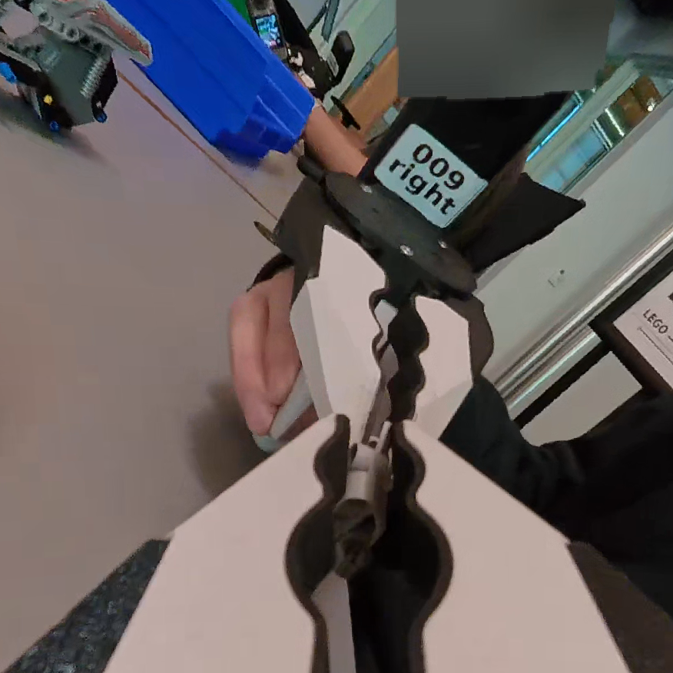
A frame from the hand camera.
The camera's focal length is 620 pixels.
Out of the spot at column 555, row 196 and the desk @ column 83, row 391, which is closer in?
The desk @ column 83, row 391 sits closer.

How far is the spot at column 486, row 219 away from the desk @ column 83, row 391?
Roughly 46.3 inches.

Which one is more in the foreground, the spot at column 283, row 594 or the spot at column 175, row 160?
That would be the spot at column 283, row 594.

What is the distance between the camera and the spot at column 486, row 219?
Depth: 52.3 inches.

